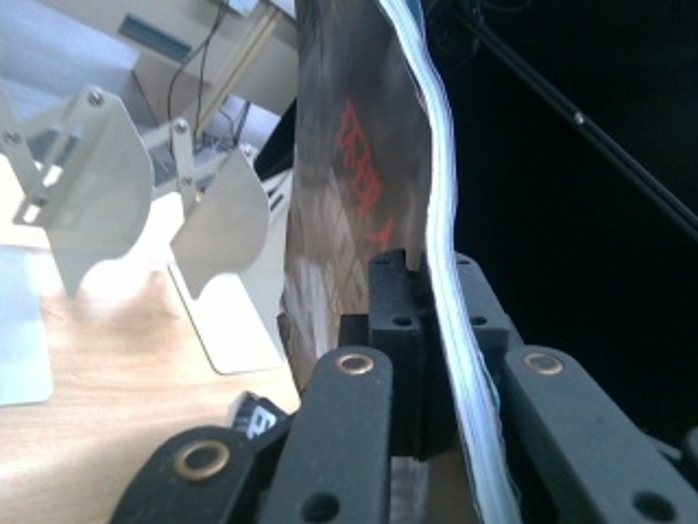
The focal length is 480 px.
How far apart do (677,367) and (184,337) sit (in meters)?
1.155

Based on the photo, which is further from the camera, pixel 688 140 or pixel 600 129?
pixel 600 129

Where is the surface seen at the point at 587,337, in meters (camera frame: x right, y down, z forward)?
(0.626, 0.197, 1.210)

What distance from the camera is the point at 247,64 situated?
1676 mm

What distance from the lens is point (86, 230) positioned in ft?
1.155

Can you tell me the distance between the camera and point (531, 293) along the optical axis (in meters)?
1.296

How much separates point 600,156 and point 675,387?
0.596 meters

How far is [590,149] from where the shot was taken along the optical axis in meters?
1.205

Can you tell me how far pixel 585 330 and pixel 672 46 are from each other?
0.722 m

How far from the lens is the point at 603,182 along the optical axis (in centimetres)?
118.5

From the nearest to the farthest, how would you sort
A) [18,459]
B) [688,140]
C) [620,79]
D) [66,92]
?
[18,459] → [688,140] → [620,79] → [66,92]

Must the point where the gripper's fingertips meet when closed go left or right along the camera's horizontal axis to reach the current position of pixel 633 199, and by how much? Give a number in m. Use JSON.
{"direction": "right", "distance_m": 0.695}

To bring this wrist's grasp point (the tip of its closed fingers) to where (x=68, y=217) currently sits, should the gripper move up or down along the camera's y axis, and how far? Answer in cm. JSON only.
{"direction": "up", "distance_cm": 4.2}

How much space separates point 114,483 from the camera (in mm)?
315

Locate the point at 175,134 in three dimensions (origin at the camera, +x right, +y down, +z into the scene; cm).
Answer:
(-13.8, -10.2, 38.4)

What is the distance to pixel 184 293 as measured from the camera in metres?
0.477

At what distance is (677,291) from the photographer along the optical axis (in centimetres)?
108.9

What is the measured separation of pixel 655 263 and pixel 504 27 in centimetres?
78.6

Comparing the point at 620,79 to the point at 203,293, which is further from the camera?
the point at 620,79

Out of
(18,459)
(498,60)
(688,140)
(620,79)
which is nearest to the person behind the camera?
(18,459)

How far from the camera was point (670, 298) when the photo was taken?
1097 millimetres

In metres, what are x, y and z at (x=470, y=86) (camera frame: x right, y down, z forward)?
(0.372, -0.538, 1.433)

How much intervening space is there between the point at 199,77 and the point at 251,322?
1.399m

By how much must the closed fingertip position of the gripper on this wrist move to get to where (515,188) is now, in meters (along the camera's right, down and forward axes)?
(0.461, -0.216, 1.215)

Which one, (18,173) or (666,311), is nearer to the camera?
(18,173)

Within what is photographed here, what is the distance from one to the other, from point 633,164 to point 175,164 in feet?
3.713

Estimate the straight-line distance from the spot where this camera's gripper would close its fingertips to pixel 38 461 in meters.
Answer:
0.297
